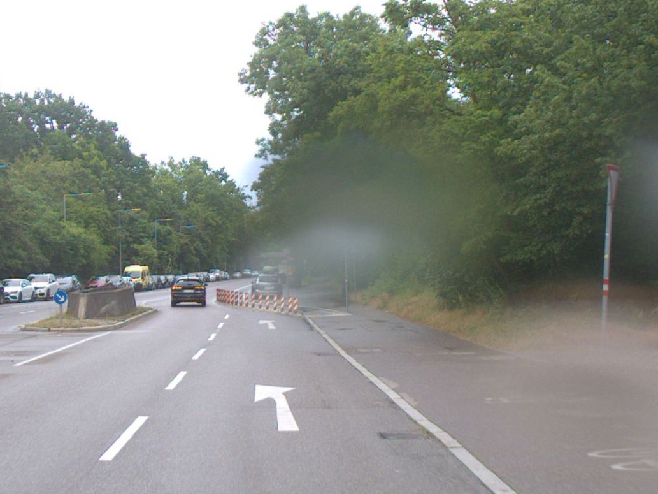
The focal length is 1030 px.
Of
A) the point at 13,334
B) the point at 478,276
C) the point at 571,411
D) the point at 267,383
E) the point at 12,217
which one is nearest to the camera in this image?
the point at 571,411

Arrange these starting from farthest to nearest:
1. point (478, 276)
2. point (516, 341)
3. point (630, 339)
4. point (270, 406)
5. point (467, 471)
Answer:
point (478, 276) > point (516, 341) > point (630, 339) > point (270, 406) > point (467, 471)

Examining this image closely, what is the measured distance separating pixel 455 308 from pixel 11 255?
48.3m

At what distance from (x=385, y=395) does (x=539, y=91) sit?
1005 cm

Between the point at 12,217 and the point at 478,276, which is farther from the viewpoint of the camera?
the point at 12,217

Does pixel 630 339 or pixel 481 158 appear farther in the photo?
pixel 481 158

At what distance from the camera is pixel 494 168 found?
93.3 feet

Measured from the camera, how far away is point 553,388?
1414cm

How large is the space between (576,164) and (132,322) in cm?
1791

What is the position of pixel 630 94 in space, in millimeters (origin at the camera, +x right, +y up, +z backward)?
(6029, 2902, -21257)

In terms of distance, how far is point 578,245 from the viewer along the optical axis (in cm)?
2459

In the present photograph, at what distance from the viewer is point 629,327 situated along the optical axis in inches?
832

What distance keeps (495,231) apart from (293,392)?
11846 mm

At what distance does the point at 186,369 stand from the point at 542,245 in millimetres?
9940

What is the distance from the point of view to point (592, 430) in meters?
10.3

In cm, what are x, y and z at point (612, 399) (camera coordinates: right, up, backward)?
(344, -176, -1270)

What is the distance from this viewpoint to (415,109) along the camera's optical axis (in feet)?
87.4

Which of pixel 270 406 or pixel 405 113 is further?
pixel 405 113

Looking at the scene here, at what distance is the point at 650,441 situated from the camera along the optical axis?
947cm

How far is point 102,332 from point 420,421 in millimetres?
20126

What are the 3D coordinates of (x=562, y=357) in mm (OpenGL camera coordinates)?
(4360, -1967, -19516)

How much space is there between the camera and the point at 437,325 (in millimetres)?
30761

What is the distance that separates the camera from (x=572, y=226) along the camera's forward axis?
76.5ft
